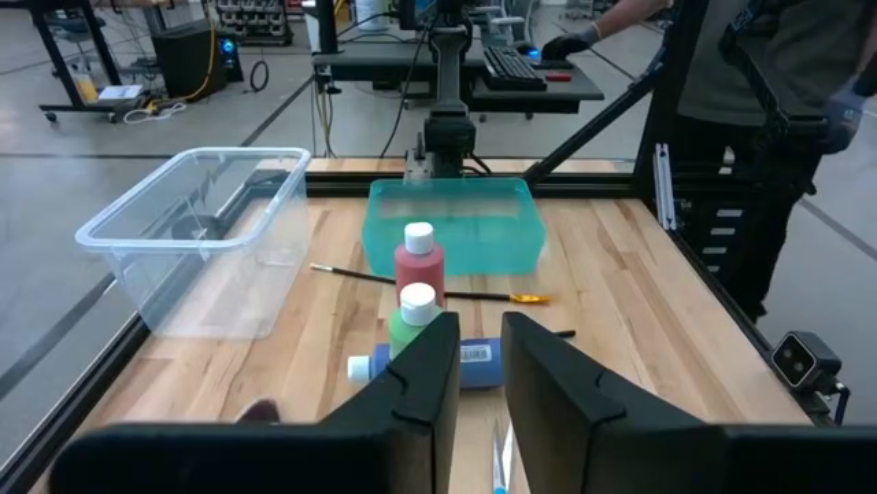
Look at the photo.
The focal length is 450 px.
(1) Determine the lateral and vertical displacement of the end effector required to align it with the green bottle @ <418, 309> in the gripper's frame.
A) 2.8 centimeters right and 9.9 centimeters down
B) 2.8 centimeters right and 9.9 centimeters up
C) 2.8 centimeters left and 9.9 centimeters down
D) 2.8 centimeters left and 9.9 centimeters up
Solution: C
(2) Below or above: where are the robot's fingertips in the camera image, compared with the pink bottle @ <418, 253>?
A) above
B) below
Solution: B
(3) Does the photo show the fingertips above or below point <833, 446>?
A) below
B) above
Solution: B
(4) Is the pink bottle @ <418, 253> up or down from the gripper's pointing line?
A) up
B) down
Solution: B
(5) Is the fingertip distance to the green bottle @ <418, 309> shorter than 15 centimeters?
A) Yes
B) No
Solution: B
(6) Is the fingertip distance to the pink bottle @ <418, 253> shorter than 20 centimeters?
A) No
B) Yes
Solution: A
